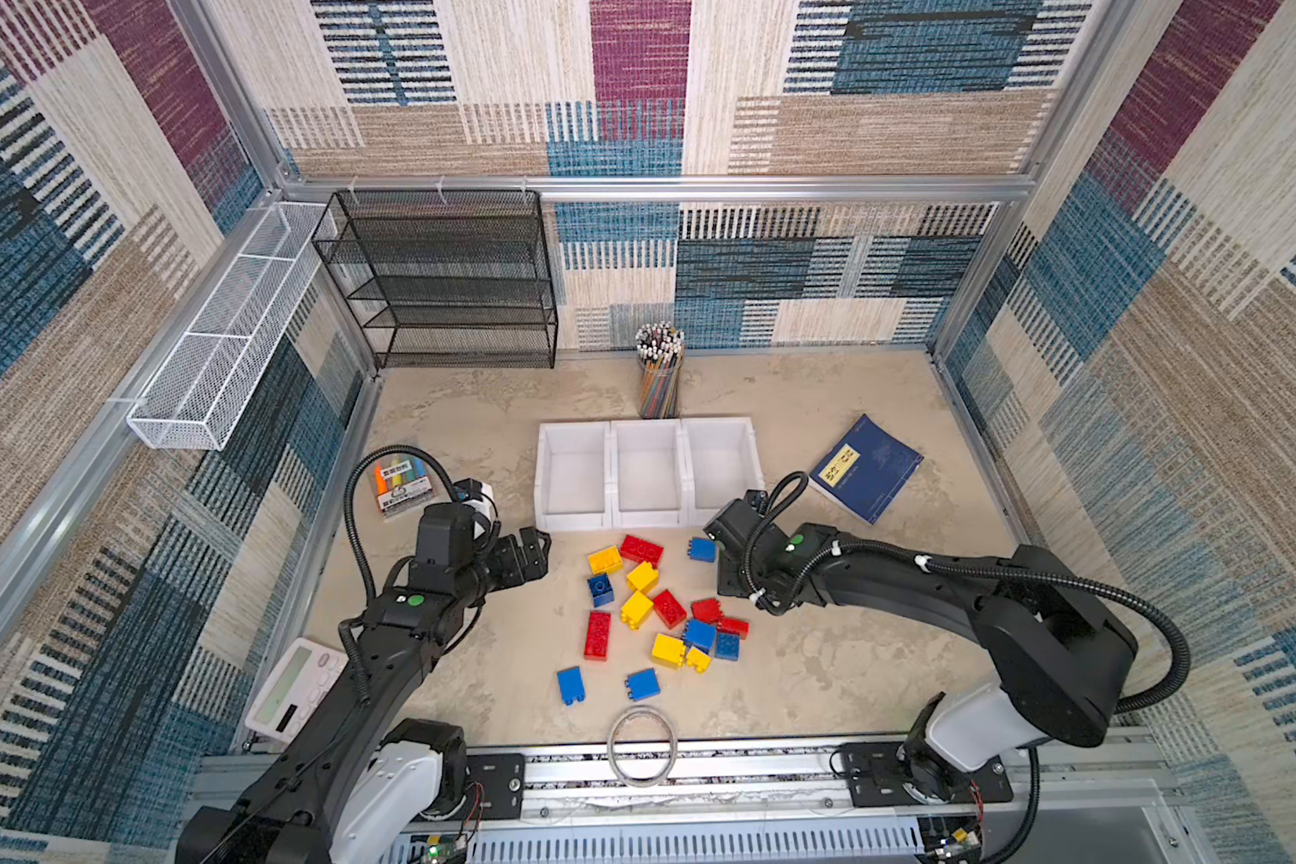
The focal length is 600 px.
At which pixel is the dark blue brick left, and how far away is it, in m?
(601, 587), 0.875 m
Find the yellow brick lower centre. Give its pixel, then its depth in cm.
(638, 606), 87.1 cm
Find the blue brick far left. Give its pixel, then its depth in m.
(571, 684), 0.818 m
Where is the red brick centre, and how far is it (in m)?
(665, 606), 0.884 m
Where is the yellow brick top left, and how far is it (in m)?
(608, 562), 0.932 m
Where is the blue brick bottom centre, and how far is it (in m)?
(643, 684), 0.827 m
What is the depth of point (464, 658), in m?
0.85
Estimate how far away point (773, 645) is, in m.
0.86
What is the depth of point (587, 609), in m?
0.90
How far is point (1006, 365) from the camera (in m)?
1.06
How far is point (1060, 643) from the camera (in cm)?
44.9
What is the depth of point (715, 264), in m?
1.11
